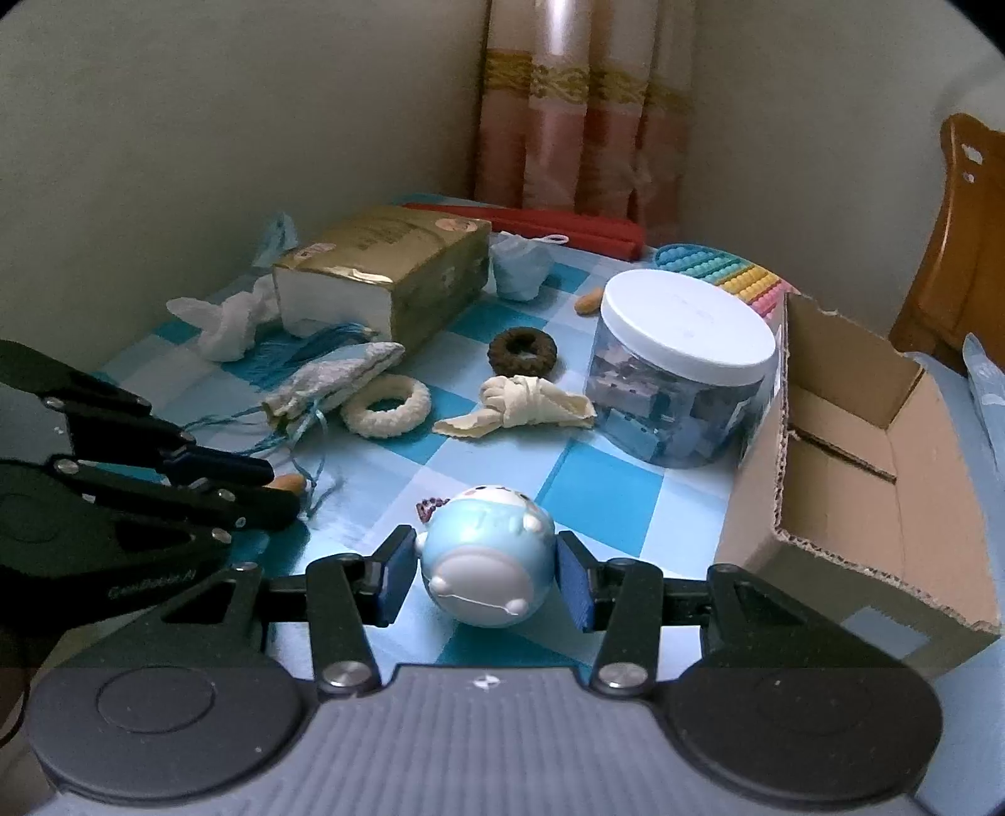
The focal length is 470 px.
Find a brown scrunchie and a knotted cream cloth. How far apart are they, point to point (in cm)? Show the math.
Brown scrunchie: pixel (507, 344), depth ≈ 29.4 cm
Knotted cream cloth: pixel (514, 400), depth ≈ 23.7 cm
Gap across the image ≈ 4.0 cm
Depth gap = 29.4 - 23.7 = 5.7 cm
Total distance = √(gap across the image² + depth gap²) = √(4.0² + 5.7²) = 7.0 cm
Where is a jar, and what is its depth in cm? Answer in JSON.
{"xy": [682, 358], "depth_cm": 19.9}
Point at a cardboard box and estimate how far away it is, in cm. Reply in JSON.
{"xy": [396, 270], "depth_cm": 25.5}
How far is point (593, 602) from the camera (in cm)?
10.0
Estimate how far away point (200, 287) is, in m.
0.345
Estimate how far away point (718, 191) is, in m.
0.931
